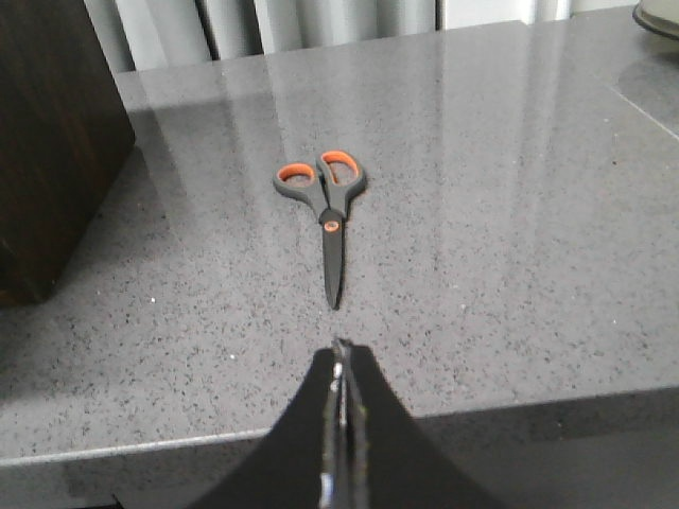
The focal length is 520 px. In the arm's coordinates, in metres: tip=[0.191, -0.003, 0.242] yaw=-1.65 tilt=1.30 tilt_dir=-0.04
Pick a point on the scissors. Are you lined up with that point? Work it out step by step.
Scissors: pixel (329, 196)
Spot straight below the gripper: below the image
Error right in the image ≈ -0.026 m
Error up in the image ≈ 0.281 m
Image right, in the arm's axes = (cos(yaw), sin(yaw)) = (cos(-1.65), sin(-1.65)) = (-0.079, -0.997)
Image up, in the arm's axes = (-sin(yaw), cos(yaw)) = (0.997, -0.079)
Move = error right × image right + error up × image up = -0.026 × (-0.079, -0.997) + 0.281 × (0.997, -0.079) = (0.282, 0.004) m
Target = tip + move = (0.191, -0.003) + (0.282, 0.004) = (0.473, 0.001) m
Distance to move = √(0.282² + 0.004²) = 0.282 m
Lined up (within 0.02 m)? 0.282 ≥ 0.02, so no
